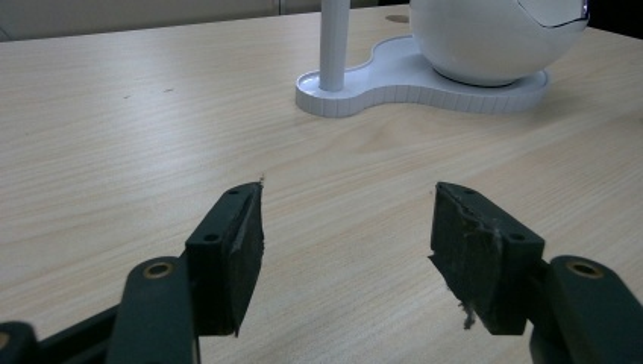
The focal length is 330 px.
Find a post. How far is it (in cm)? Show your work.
Position in the image: (331, 46)
Opposite edges: (321, 44), (347, 46)
Apparent span = sqrt((347 - 321)^2 + (46 - 44)^2) = 26 px
Actual span: about 1.9 cm
Depth = focal length * actual span / apparent span = 330 * 1.9 / 26 = 24.1 cm
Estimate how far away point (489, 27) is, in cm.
22.7
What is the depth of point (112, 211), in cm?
16.8
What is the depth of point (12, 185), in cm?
17.9
